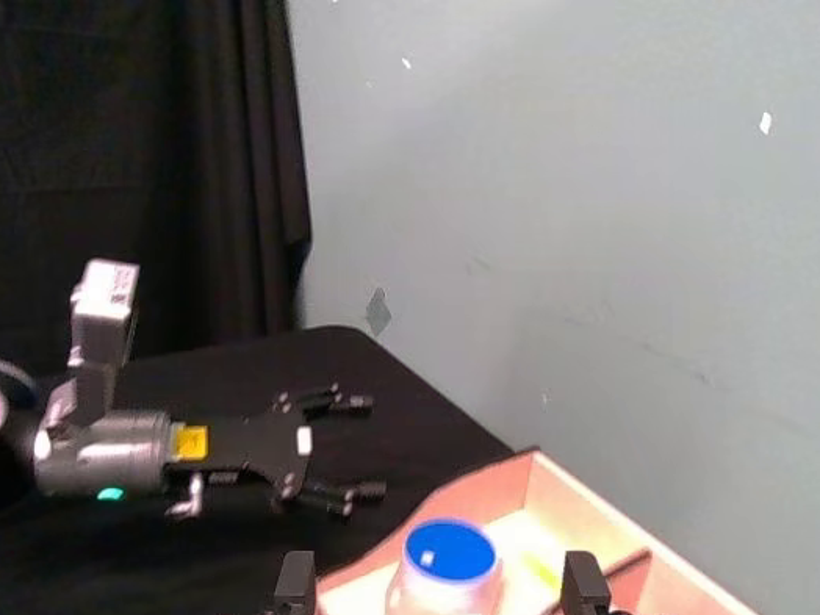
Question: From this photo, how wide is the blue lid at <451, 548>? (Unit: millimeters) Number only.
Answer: 50

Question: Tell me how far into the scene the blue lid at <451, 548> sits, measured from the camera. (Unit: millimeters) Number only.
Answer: 350

